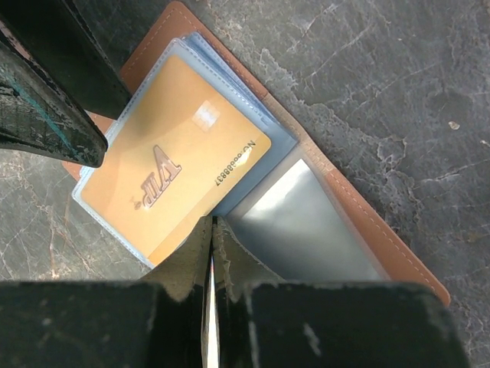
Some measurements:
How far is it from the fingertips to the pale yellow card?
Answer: 36 millimeters.
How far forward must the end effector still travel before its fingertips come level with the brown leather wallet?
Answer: 64 millimeters.
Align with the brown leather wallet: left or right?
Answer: Left.
